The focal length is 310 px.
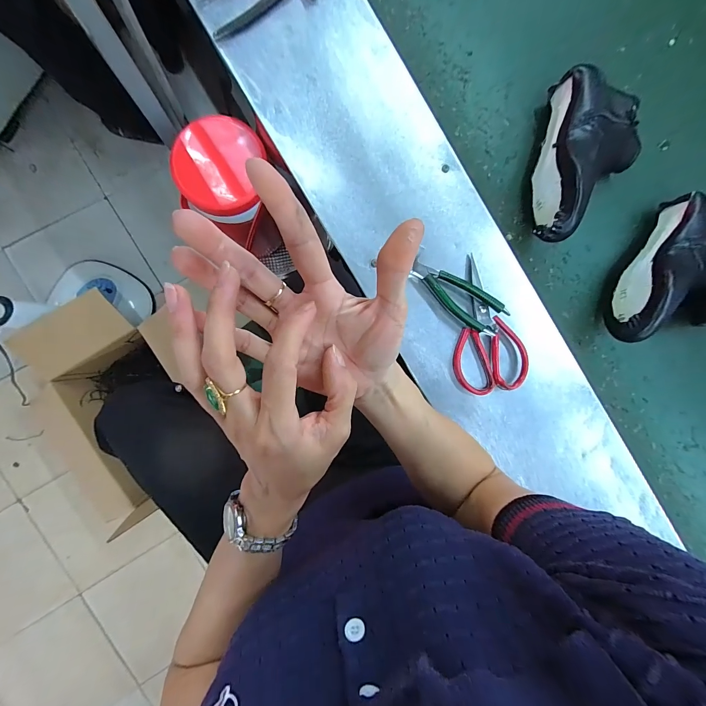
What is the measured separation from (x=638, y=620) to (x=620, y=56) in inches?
31.94

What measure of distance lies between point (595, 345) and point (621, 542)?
1.450 feet

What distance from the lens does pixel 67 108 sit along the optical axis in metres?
1.084

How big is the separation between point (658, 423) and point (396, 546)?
57.4 centimetres

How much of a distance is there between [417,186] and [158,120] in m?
0.423

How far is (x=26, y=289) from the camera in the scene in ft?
3.659

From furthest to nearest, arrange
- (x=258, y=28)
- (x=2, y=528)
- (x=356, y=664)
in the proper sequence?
(x=2, y=528)
(x=258, y=28)
(x=356, y=664)

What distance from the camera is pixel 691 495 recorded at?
0.519 metres

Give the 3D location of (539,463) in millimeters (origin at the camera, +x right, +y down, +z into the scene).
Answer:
(283, 167, 473)

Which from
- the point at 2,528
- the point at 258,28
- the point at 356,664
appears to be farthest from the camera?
the point at 2,528

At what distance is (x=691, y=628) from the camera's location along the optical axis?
12.7 centimetres

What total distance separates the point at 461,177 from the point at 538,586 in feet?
1.649

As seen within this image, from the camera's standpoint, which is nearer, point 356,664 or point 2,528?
point 356,664

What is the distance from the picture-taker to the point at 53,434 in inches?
44.45

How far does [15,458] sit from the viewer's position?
1127 millimetres

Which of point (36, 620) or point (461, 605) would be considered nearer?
point (461, 605)

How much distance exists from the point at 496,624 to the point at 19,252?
1713 millimetres

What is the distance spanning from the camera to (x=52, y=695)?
1177mm

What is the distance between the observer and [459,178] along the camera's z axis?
47.2cm

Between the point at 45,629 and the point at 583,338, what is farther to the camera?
the point at 45,629

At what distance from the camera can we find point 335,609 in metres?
0.209

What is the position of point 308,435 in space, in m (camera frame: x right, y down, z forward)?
(-0.027, 0.051, 0.193)

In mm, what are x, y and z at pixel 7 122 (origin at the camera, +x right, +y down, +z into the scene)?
(-1164, -776, 1049)
